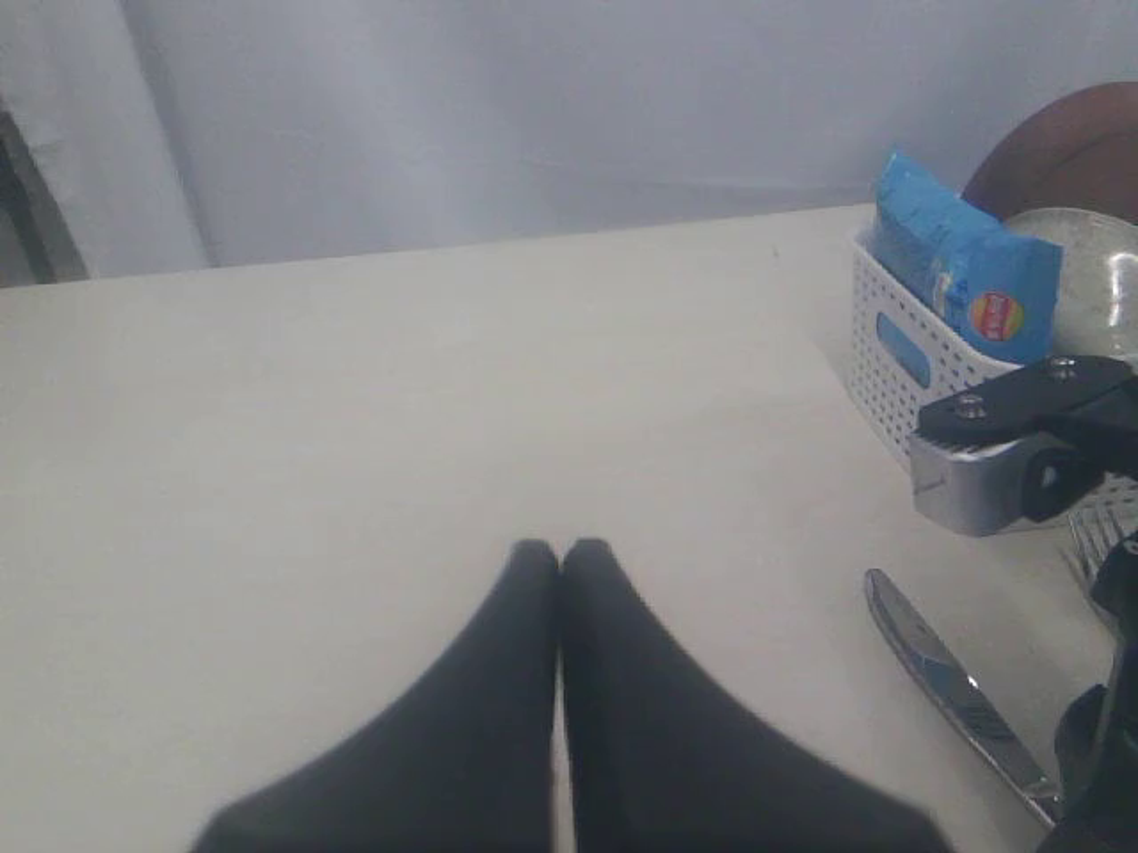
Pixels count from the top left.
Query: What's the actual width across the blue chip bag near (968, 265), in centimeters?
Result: roughly 4 cm
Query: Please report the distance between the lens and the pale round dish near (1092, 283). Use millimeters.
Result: roughly 339 mm
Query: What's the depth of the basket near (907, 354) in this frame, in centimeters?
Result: roughly 38 cm
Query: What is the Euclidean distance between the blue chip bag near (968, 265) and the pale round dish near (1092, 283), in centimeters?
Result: roughly 6 cm
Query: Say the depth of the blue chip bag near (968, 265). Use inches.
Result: roughly 13 in
